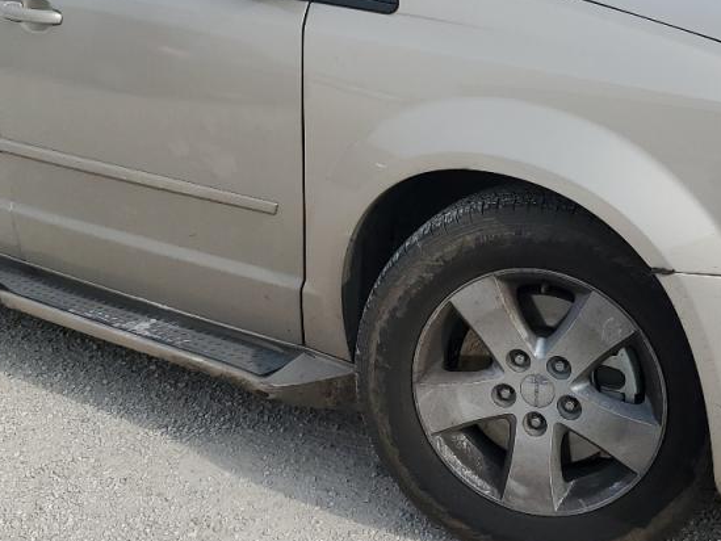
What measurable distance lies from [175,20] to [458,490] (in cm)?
130

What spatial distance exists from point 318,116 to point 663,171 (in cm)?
85

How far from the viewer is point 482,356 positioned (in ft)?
10.2

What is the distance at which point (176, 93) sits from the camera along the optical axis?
340 cm

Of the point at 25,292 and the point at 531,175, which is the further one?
the point at 25,292

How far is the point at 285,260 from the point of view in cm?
334

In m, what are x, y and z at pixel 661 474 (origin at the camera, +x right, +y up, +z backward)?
(0.60, -0.41, -2.83)

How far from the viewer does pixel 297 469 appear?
3587 millimetres

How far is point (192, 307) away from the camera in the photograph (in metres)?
3.66

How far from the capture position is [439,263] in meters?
2.96

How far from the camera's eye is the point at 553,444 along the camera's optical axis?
2.96 metres

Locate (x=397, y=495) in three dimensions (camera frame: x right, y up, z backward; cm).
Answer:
(9, -54, -342)

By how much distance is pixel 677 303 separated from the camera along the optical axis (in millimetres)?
2637

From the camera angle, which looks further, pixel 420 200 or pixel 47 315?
pixel 47 315

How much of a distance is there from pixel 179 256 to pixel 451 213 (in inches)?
35.7

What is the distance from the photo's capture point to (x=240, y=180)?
3343 millimetres

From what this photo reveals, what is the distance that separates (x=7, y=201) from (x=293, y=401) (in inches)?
47.7

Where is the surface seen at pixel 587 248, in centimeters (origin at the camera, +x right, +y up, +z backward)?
(45, 4, -274)

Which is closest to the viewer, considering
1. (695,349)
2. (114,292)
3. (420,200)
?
(695,349)

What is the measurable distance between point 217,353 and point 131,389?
728mm

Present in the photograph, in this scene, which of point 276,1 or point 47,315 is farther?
point 47,315

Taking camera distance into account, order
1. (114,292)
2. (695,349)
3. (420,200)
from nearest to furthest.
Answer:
(695,349)
(420,200)
(114,292)

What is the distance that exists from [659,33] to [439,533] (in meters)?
1.26
